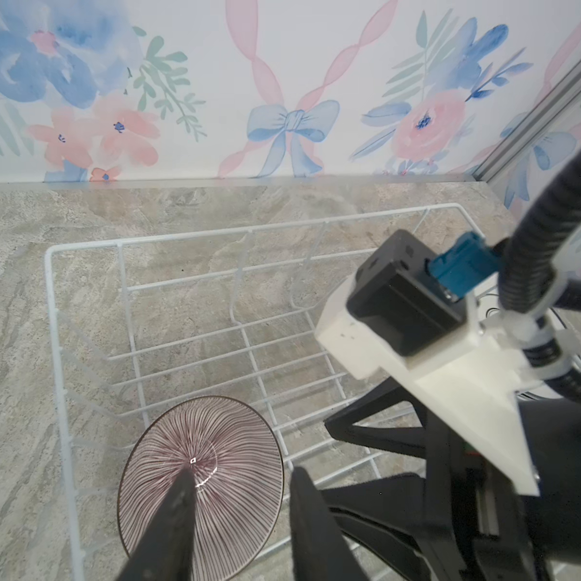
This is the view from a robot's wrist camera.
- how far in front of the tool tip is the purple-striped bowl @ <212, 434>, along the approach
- 0.115 meters.
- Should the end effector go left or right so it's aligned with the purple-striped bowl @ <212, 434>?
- Left.
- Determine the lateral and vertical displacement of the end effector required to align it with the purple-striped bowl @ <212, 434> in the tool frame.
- Left by 0.020 meters, then down by 0.108 meters.
